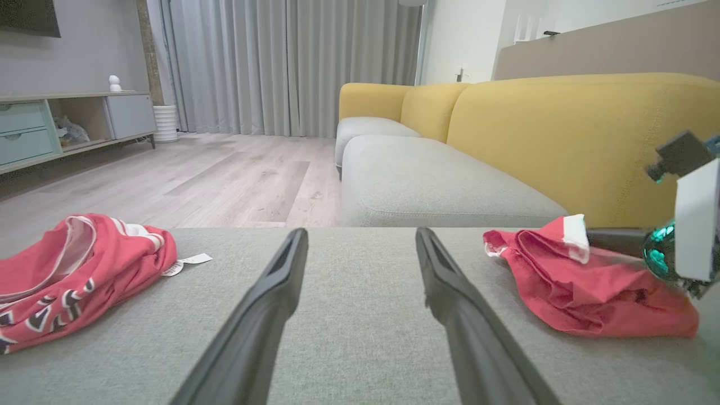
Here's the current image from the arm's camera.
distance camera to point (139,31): 263.6 cm
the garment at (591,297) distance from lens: 22.7 cm
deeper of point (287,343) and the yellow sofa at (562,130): the yellow sofa at (562,130)
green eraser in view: no
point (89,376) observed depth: 19.3 cm
